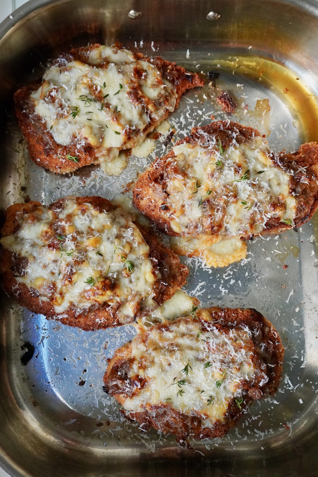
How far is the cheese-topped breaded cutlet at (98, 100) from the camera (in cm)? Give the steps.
Edges: (30, 158), (183, 67)
Physical span ≈ 16.4 cm
Span in pixels = sqrt((183 - 30)^2 + (158 - 67)^2) = 178 px
Focal length ≈ 450 px
Depth = focal length * physical span / span in pixels = 450 * 16.4 / 178 = 41.5 cm
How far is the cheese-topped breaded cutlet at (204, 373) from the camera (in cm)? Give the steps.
Edges: (103, 376), (281, 376)
Physical span ≈ 16.2 cm
Span in pixels = 281 - 103 = 178 px
Depth = focal length * physical span / span in pixels = 450 * 16.2 / 178 = 41.0 cm
